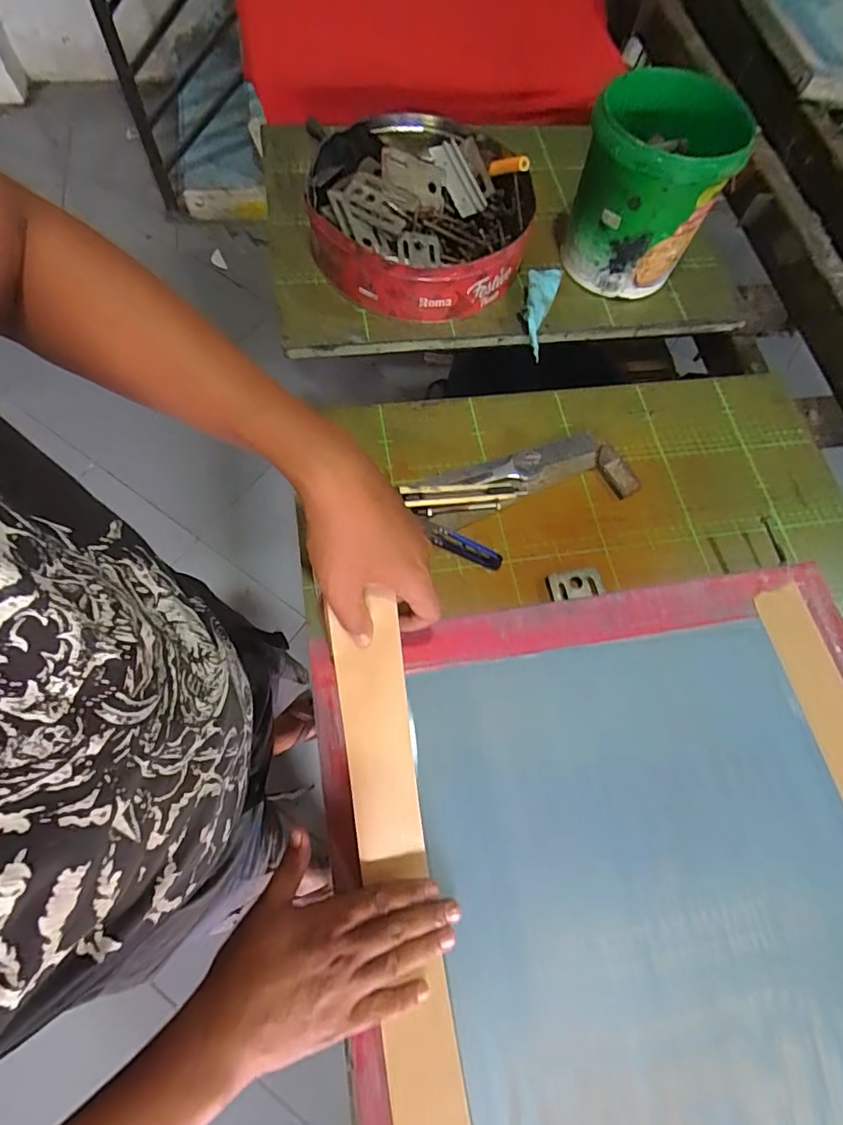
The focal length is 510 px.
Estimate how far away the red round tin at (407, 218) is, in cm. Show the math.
Edge pixels: (307, 215), (535, 215)
Real size ≈ 27.8 cm
Size in pixels = 535 - 307 = 228 px
Distance = focal length · real size / size in pixels = 510 · 27.8 / 228 = 62.2 cm
